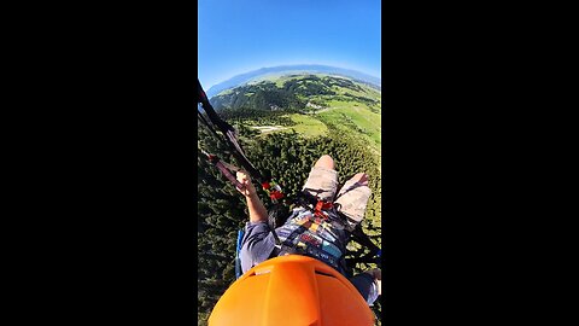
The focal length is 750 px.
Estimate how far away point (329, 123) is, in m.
4.968
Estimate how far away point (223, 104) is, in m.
4.795
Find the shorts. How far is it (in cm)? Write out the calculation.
Location: (344, 197)
Edges: (309, 175), (364, 208)
Size in the image = √((364 - 309)² + (208 - 175)²) = 64 px
Physical size ≈ 42.0 cm
Distance from the camera = focal length · physical size / size in the image = 750 · 42.0 / 64 = 492.2 cm
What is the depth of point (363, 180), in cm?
487.7
